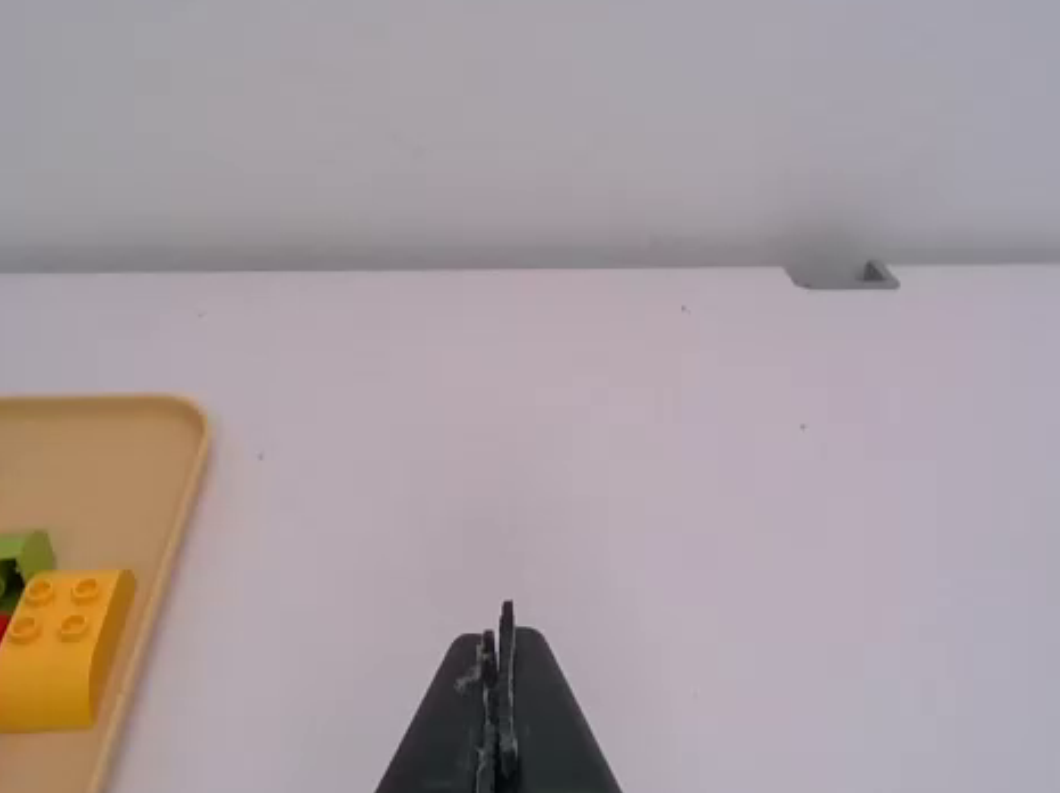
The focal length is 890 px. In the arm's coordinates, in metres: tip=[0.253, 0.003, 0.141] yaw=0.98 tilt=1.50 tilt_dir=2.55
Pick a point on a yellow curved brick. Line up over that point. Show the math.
Yellow curved brick: at (60, 652)
Where the gripper would land: below the image
Offset right in the image ≈ -0.138 m
Offset up in the image ≈ 0.136 m
Image right, in the arm's axes = (cos(yaw), sin(yaw)) = (cos(0.98), sin(0.98)) = (0.557, 0.830)
Image up, in the arm's axes = (-sin(yaw), cos(yaw)) = (-0.830, 0.557)
Move = offset right × image right + offset up × image up = -0.138 × (0.557, 0.830) + 0.136 × (-0.830, 0.557) = (-0.190, -0.039) m
Goal = tip + move = (0.253, 0.003) + (-0.190, -0.039) = (0.063, -0.036) m
Distance to move = √((-0.190)² + (-0.039)²) = 0.194 m
Lined up before moving (within 0.02 m)? 0.194 ≥ 0.02, so no
